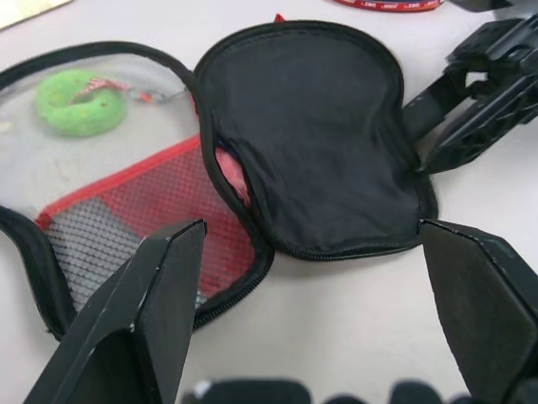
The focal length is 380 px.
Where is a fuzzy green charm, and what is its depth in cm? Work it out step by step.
Position in the image: (94, 114)
Edges: (36, 103), (124, 103)
Apparent size = 124 − 36 = 88 px
Physical size ≈ 7.4 cm
Distance from the camera = focal length × physical size ÷ apparent size = 380 × 7.4 ÷ 88 = 32.0 cm
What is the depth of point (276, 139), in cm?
26.8
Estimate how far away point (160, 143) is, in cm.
28.1
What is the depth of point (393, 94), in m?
0.299
